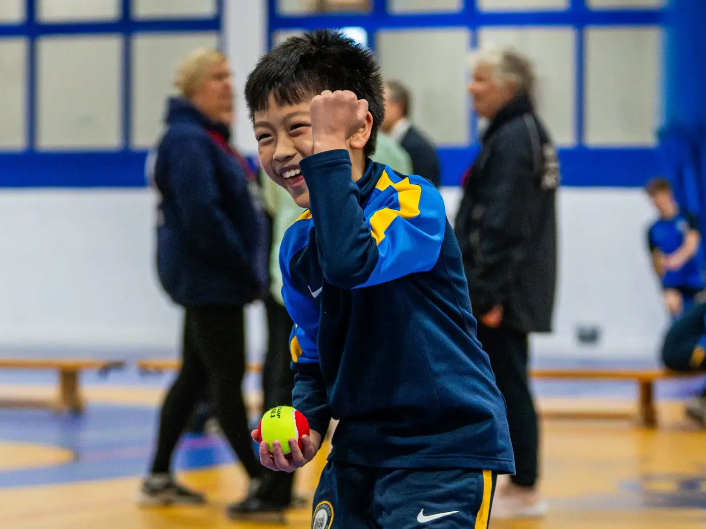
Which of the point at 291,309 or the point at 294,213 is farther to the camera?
the point at 294,213

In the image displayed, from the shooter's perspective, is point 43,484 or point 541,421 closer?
point 43,484

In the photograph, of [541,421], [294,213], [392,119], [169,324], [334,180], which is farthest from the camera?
[169,324]

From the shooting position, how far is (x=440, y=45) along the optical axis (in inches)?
792

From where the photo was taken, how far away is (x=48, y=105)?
68.6 feet

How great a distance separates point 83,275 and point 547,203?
44.8 feet

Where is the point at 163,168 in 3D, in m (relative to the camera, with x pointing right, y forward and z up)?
(-0.70, 7.24, 0.35)

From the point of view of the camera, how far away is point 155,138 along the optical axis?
2070cm

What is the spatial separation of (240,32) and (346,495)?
17310 millimetres

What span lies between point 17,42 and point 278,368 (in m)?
15.1

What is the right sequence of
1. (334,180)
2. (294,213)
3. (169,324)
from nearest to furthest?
(334,180), (294,213), (169,324)

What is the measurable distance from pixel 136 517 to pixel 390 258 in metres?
4.40

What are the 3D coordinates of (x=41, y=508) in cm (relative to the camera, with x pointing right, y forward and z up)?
(-116, 734, -91)

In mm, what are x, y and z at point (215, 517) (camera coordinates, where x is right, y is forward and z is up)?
(-498, 7106, -915)

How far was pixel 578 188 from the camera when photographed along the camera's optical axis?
19.4 meters

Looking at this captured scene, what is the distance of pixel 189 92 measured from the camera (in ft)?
24.4

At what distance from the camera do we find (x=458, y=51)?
65.9 ft

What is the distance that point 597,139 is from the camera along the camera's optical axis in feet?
64.7

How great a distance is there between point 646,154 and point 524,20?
1881 mm

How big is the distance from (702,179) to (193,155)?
10.7 m

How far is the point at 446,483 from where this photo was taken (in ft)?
9.72

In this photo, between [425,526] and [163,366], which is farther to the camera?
[163,366]

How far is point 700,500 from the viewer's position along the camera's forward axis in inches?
304
